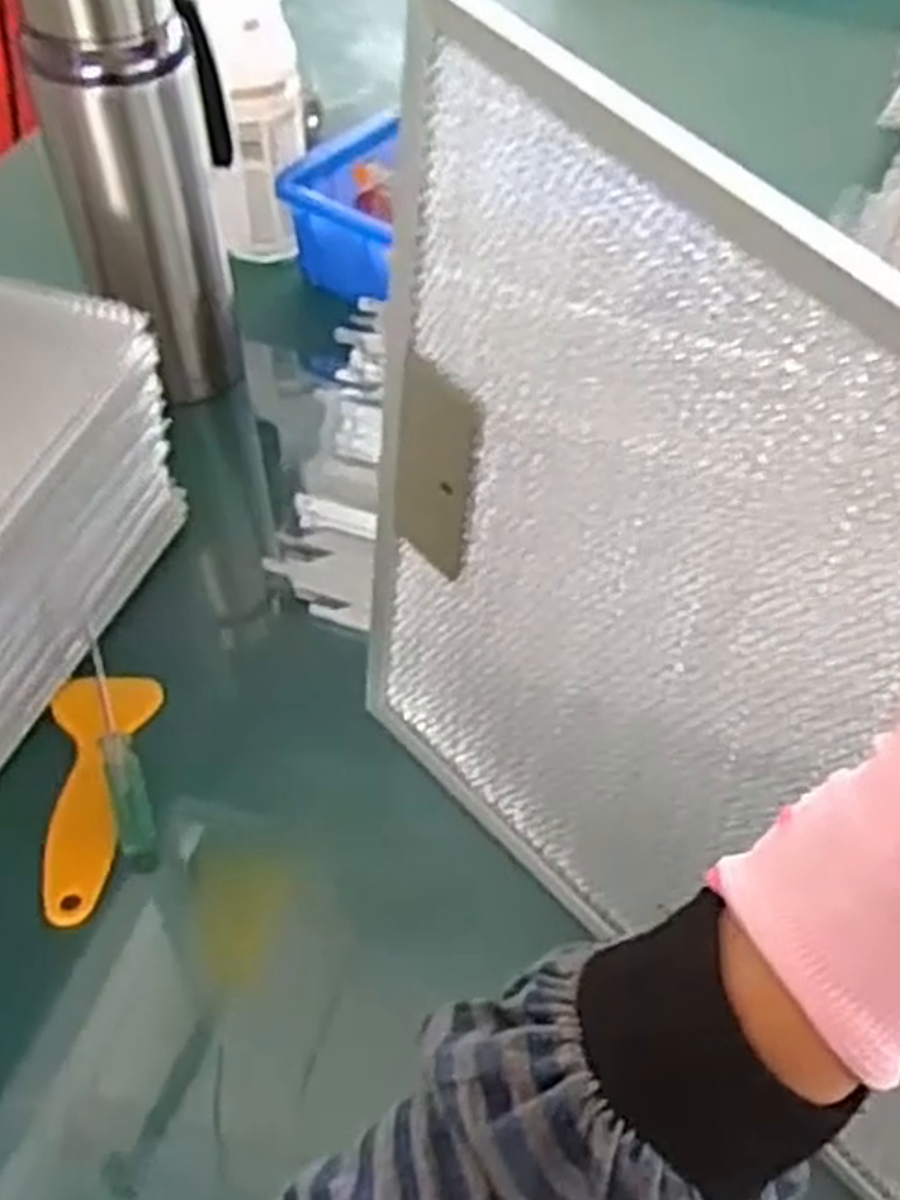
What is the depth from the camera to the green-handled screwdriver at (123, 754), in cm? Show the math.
Edges: (95, 635), (121, 855)
Physical span across the view: about 10.0 cm
Span in pixels = sqrt((121 - 95)^2 + (855 - 635)^2) = 222 px
Focal length: about 1160 px
Distance from the camera = focal length * physical span / span in pixels = 1160 * 10.0 / 222 = 52.3 cm
